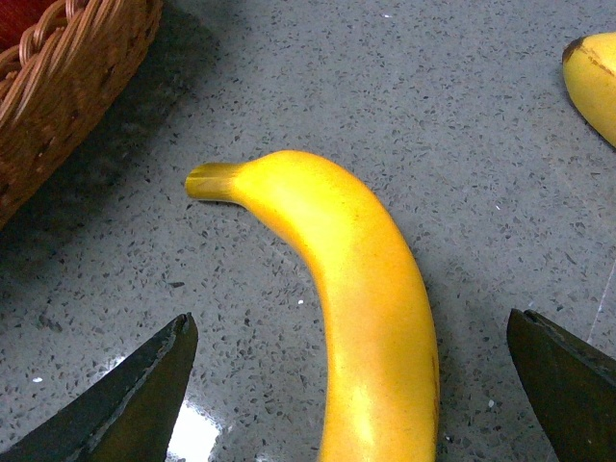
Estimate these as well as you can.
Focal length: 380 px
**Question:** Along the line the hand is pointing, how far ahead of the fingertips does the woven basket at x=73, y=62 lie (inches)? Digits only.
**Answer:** 2.7

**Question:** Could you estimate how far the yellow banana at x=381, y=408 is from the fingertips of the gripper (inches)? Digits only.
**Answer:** 1.1

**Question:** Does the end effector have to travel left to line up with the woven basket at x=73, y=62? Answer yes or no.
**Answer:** yes

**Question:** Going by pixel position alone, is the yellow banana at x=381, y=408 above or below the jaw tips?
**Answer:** below

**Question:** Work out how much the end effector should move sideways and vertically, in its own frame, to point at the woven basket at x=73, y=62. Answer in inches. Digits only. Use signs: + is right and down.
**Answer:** -3.5, -2.2

